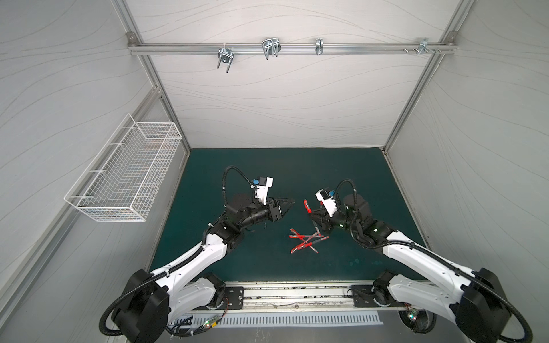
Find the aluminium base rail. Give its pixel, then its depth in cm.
(265, 298), 76.3 cm
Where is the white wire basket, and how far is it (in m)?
(121, 183), 0.690 m
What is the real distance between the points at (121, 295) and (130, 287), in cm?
2.4
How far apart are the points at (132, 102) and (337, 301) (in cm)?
106.8
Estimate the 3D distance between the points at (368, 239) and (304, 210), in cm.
25.1
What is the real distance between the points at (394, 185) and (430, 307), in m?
0.657
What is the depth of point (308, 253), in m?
0.857
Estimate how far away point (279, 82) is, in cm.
94.4
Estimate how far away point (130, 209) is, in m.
0.548
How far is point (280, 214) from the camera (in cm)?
68.0
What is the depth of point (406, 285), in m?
0.604
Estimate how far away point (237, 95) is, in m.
1.006
